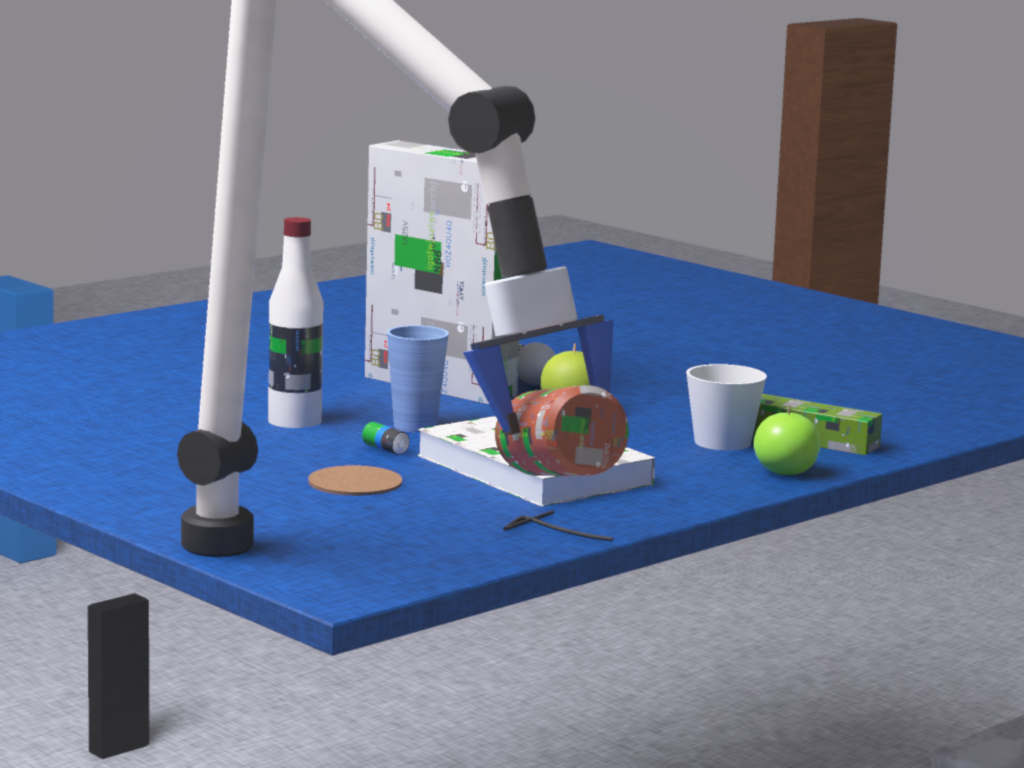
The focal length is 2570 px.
[request] Given the bottle at pixel (296, 334) and the point at (350, 279), return the one closer to the camera.
[reply] bottle at pixel (296, 334)
[request] Given the point at (195, 551) and the cup at pixel (416, 375), return the one closer to the camera.
[reply] point at (195, 551)
[request] Given the point at (350, 765) and the coaster at pixel (355, 480), return the one closer to the camera.
[reply] coaster at pixel (355, 480)
[request] Given the point at (939, 670) and the point at (229, 498), return the one closer to the camera.
[reply] point at (229, 498)
